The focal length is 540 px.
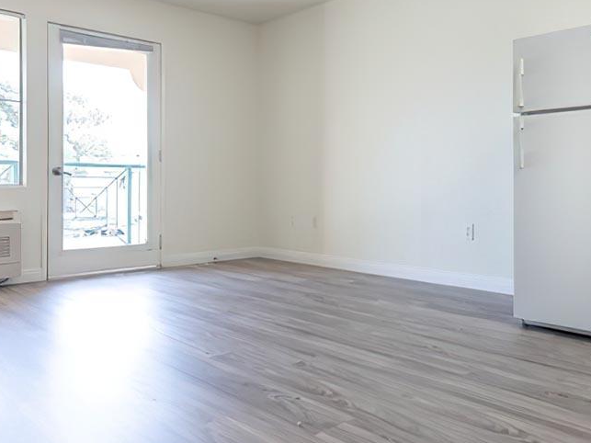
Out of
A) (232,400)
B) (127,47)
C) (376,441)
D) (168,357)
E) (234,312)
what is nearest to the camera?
(376,441)

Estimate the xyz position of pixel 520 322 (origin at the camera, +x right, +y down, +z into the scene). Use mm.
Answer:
(1278, 571, 2922)

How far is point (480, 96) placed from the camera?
375 centimetres

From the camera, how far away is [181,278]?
4.80 m

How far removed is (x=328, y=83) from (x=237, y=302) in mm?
2517

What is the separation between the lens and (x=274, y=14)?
5.65m

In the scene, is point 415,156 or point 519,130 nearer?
point 519,130

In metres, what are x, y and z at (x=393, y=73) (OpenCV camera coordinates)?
(0.86, -1.28, 4.48)

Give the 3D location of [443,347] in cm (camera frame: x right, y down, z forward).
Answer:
(71, 60, 250)

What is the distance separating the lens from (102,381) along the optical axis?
7.50 ft

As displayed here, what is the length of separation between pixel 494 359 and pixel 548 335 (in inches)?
22.1

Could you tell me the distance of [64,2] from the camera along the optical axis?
4.85 m

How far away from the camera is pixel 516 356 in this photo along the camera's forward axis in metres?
2.35

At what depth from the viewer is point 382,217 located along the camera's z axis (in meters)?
4.66

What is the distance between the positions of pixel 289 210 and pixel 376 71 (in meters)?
1.81

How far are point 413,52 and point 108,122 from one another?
2877 millimetres

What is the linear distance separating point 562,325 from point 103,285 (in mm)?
3438

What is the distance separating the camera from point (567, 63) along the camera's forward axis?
253cm

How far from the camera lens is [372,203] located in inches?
188

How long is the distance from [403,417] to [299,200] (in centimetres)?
397

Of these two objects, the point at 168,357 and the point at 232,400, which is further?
the point at 168,357

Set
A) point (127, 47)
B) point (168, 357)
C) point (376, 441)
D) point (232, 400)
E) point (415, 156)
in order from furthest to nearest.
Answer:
point (127, 47) → point (415, 156) → point (168, 357) → point (232, 400) → point (376, 441)
